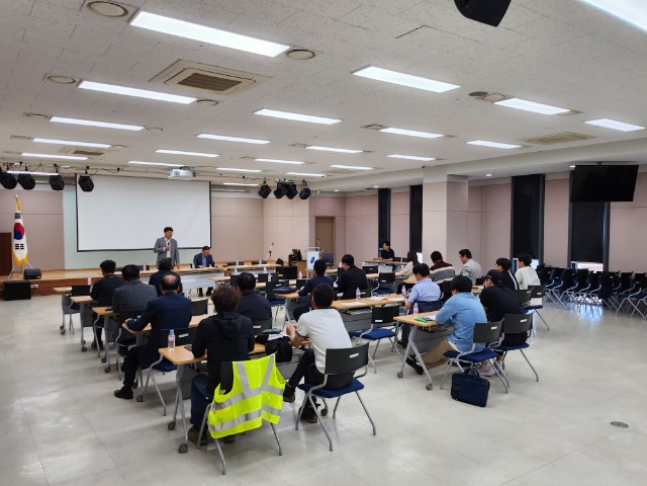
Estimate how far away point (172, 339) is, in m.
4.613
